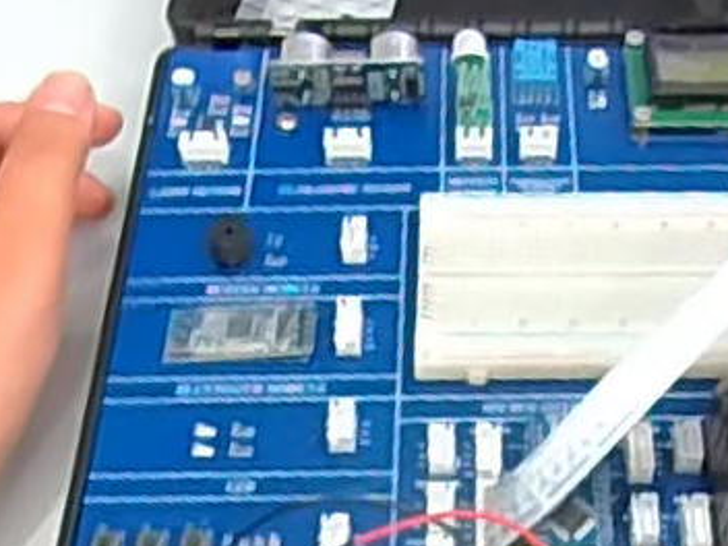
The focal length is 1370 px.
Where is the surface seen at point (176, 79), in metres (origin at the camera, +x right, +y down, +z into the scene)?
(-0.055, -0.057, 0.407)

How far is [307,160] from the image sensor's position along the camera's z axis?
15.53 inches

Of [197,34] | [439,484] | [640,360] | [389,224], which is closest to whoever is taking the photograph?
[640,360]

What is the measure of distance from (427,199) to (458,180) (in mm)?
18

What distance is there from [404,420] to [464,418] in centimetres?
1.5

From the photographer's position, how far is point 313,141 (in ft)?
1.304

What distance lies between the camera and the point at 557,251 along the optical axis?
35.9 centimetres

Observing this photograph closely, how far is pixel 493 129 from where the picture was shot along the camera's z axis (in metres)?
0.390

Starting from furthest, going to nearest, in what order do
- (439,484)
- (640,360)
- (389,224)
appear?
(389,224)
(439,484)
(640,360)

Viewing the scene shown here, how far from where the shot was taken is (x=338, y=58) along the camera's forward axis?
1.291ft

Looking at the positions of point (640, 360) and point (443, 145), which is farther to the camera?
point (443, 145)

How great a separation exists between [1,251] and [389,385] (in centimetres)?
10.2

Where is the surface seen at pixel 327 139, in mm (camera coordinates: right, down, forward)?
(-10, -38, 392)

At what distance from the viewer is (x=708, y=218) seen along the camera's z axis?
14.19 inches

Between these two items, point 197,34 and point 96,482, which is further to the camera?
point 197,34

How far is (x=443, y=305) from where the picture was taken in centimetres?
35.0

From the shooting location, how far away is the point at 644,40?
15.72 inches

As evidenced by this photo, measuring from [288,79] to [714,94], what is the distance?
4.82 inches

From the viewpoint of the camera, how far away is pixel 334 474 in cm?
33.7

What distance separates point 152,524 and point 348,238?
92 mm

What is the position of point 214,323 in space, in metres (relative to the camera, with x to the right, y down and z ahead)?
(-0.039, 0.013, 0.361)

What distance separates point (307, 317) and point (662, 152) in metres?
0.114

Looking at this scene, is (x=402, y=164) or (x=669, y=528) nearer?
(x=669, y=528)
